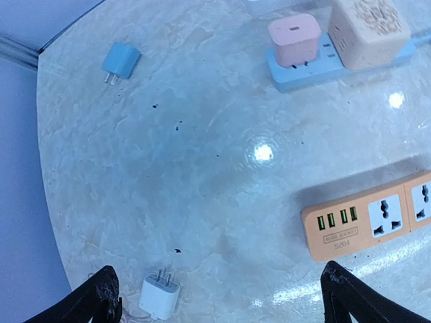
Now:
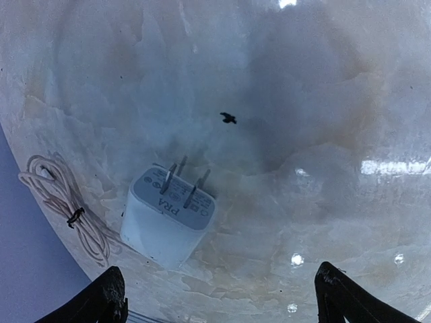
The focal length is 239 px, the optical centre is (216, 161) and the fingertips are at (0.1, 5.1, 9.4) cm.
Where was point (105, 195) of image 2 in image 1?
[130, 293]
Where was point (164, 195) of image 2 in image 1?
[157, 282]
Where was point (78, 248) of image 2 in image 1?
out of view
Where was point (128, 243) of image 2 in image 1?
[142, 307]
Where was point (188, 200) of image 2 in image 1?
[167, 284]
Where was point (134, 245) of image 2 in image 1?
[145, 307]
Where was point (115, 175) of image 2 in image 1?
[136, 281]
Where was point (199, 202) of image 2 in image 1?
[171, 285]
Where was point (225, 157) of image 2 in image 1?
[179, 266]
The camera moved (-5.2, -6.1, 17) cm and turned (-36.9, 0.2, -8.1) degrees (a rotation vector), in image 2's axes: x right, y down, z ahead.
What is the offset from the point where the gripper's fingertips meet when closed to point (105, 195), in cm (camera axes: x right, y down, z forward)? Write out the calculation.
Match in image 1: (130, 293)
Lens distortion: too large to triangulate
Estimated depth ~ 15.2 cm
Right of the camera ~ -7.7 cm
Down from the camera ~ 2.3 cm
Offset = (right, down, depth) - fingertips = (-7.7, 2.3, 15.2) - (0.1, 5.1, 9.4) = (-7.8, -2.8, 5.8) cm
Between the fingers? no
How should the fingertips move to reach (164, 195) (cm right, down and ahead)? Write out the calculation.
Match in image 1: (157, 282)
Lens distortion: too large to triangulate
Estimated depth ~ 10.8 cm
Right of the camera = (x - centre x) * depth / focal length = (164 - 216) * 10.8 / 239 = -2.3 cm
Down from the camera = (y - centre y) * depth / focal length = (195 - 161) * 10.8 / 239 = 1.5 cm
Offset = (right, down, depth) - fingertips = (-2.3, 1.5, 10.8) - (0.1, 5.1, 9.4) = (-2.4, -3.6, 1.4) cm
Between the fingers? no
